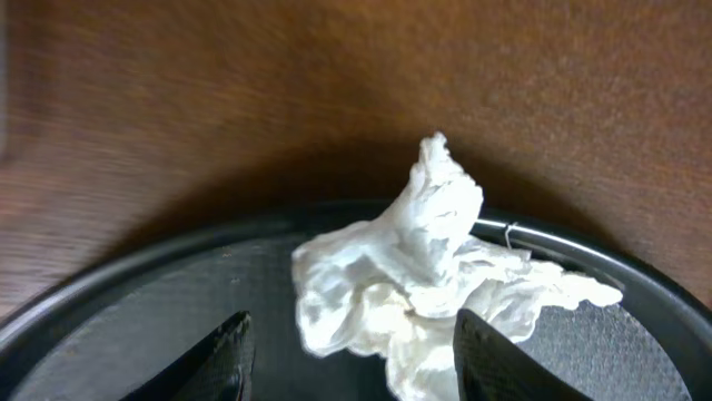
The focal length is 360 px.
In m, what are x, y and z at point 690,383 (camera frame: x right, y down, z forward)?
(0.136, 0.074, 0.146)

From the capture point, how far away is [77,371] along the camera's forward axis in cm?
13.5

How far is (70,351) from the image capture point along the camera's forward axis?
13.2 cm

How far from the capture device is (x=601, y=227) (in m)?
0.137

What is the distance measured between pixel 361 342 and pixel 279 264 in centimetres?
3.8

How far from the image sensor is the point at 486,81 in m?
0.121

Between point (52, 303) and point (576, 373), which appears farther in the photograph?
point (576, 373)

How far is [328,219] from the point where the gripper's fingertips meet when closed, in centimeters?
3.5

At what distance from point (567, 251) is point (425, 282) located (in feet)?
0.150

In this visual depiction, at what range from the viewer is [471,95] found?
0.398 ft

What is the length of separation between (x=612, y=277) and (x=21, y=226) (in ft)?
0.648

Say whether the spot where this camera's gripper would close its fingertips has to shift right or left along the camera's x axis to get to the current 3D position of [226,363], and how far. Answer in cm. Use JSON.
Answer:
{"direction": "left", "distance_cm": 2.6}

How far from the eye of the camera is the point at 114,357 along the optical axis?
0.134 metres

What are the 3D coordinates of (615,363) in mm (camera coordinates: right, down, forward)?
(101, 63, 139)

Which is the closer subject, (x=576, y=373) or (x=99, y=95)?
(x=99, y=95)

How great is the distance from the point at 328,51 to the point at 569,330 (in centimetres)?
12.9

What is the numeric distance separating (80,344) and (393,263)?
0.121 m

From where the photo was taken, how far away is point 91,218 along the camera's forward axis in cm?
12.4

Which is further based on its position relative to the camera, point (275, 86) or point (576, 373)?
point (576, 373)

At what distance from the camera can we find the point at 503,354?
0.223 feet

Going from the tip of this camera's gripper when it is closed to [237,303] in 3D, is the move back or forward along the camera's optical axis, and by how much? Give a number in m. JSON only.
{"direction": "forward", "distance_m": 0.035}

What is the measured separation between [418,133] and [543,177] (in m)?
0.049

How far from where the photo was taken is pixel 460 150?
12.6 cm

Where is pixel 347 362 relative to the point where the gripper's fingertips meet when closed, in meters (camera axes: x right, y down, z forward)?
(-0.002, 0.025, 0.037)

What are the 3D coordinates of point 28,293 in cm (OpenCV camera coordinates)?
(-11.9, 3.3, 12.9)
